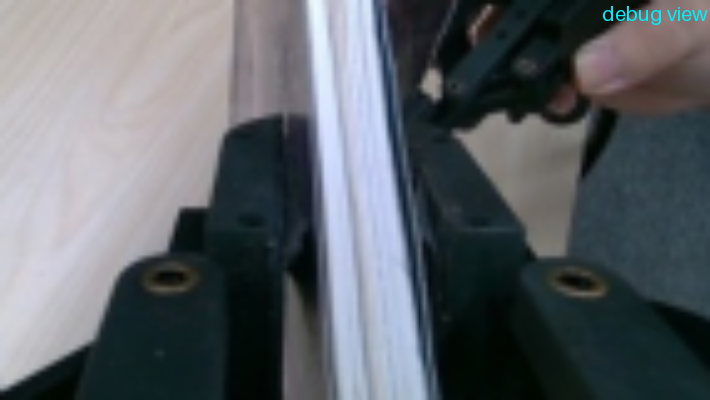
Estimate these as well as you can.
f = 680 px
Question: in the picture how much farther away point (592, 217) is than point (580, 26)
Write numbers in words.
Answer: One hundred centimetres

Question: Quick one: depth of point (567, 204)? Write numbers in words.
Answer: Forty centimetres

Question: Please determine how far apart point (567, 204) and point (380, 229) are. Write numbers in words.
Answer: Thirty-five centimetres

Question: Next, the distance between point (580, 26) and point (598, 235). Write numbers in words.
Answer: One hundred four centimetres

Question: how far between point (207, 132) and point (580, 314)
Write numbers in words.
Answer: Thirty-three centimetres

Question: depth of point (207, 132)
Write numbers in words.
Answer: Thirty-eight centimetres

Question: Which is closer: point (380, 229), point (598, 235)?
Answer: Point (380, 229)

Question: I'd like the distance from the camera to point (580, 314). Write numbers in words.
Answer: Seven centimetres

